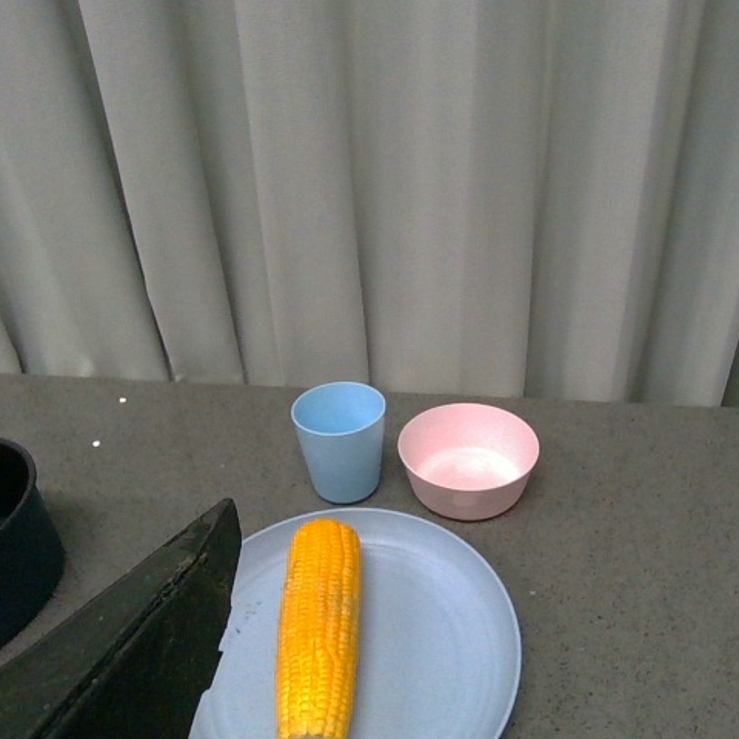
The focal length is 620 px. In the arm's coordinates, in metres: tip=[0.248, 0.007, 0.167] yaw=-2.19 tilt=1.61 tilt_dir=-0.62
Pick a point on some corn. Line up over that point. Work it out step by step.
Corn: pixel (322, 624)
Where the gripper would land: below the image
Offset right in the image ≈ -0.079 m
Offset up in the image ≈ 0.176 m
Image right, in the arm's axes = (cos(yaw), sin(yaw)) = (cos(-2.19), sin(-2.19)) = (-0.580, -0.814)
Image up, in the arm's axes = (-sin(yaw), cos(yaw)) = (0.814, -0.580)
Move = offset right × image right + offset up × image up = -0.079 × (-0.580, -0.814) + 0.176 × (0.814, -0.580) = (0.189, -0.038) m
Goal = tip + move = (0.248, 0.007) + (0.189, -0.038) = (0.437, -0.031) m
Distance to move = √(0.189² + (-0.038)²) = 0.193 m
Lined up already (within 0.02 m)? 0.193 ≥ 0.02, so no
